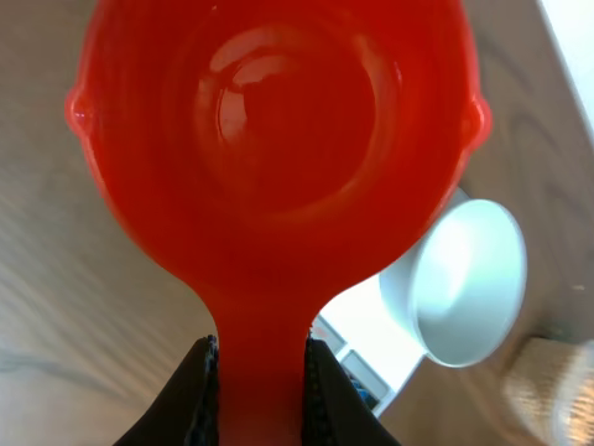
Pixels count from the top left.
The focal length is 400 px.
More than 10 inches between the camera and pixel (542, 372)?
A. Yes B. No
A
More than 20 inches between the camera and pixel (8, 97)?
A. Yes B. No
B
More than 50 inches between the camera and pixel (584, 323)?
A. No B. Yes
A
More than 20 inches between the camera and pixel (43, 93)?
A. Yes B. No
B
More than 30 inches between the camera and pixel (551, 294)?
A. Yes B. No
B
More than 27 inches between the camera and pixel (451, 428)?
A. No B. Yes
A
